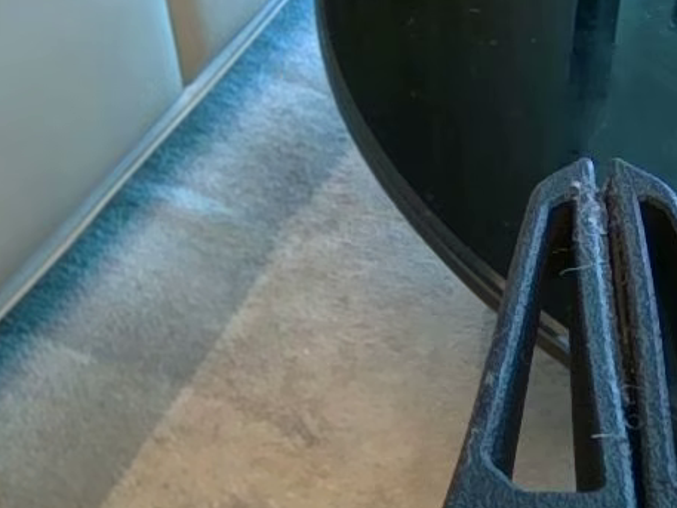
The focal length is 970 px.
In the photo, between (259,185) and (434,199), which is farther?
(259,185)

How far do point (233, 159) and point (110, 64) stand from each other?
0.938ft

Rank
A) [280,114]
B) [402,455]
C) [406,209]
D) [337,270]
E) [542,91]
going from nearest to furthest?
[406,209], [542,91], [402,455], [337,270], [280,114]

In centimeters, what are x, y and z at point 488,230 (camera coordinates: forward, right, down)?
(51.0, 8.0, -1.2)

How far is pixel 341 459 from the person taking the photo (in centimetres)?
93.8

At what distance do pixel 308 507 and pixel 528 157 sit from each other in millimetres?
481

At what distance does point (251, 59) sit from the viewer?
1371 millimetres

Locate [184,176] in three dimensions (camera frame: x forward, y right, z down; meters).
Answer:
(1.233, -0.182, -0.093)

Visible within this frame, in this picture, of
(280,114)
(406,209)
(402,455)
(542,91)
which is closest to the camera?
(406,209)

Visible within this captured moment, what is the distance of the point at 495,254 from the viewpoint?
0.49 m

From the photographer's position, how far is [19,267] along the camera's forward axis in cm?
94.0

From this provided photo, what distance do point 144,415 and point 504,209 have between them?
23.20 inches

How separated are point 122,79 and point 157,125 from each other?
0.11m

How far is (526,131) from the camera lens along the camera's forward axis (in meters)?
0.56

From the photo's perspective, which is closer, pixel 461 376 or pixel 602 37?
pixel 602 37

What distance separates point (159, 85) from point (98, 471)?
0.40 metres

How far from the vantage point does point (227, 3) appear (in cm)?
112.6

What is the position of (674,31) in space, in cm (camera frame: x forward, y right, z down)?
(61.7, 22.3, -14.8)

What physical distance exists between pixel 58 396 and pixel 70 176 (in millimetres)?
226

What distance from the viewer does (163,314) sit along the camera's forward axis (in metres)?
1.09

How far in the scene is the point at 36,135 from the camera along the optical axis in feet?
2.98

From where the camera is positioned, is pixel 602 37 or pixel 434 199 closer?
pixel 434 199

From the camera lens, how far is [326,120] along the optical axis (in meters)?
1.27
